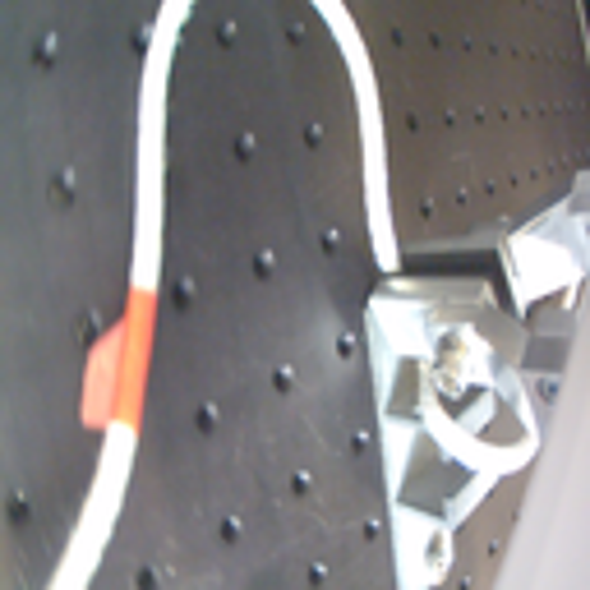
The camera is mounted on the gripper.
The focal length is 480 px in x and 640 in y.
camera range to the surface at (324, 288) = 5.7 in
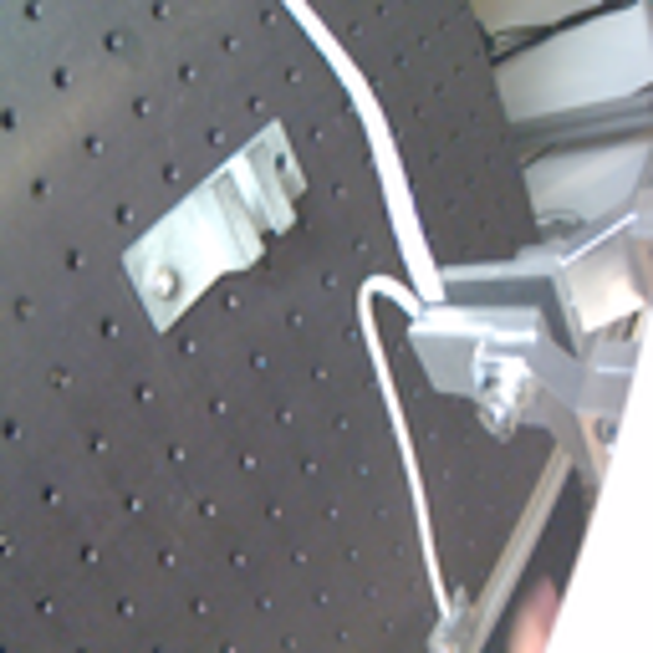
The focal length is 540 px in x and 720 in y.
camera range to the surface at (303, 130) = 10.1 in
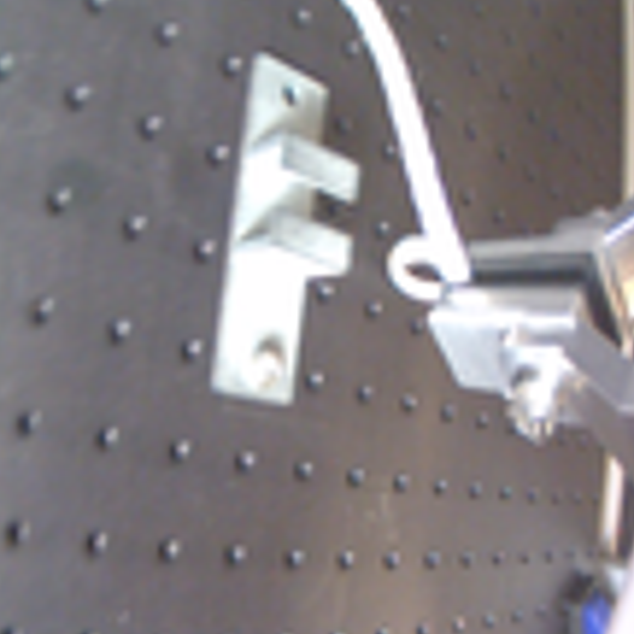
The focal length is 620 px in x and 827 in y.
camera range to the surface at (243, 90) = 8.2 in
